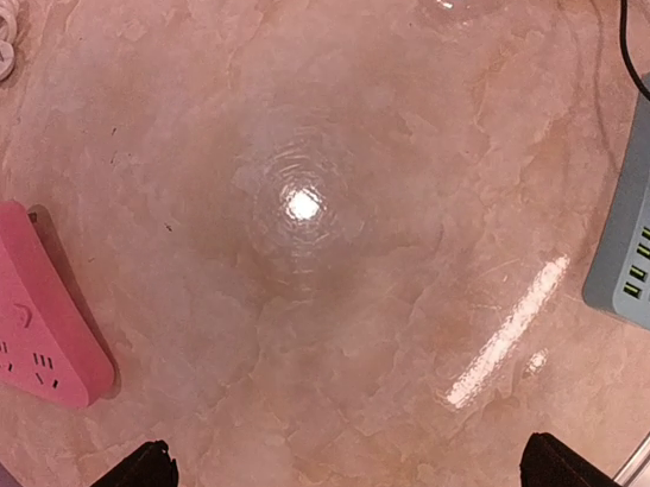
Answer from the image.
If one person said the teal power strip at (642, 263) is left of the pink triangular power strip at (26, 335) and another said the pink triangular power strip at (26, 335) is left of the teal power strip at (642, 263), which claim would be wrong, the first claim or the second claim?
the first claim
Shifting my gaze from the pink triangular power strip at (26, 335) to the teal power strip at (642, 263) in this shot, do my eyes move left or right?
right
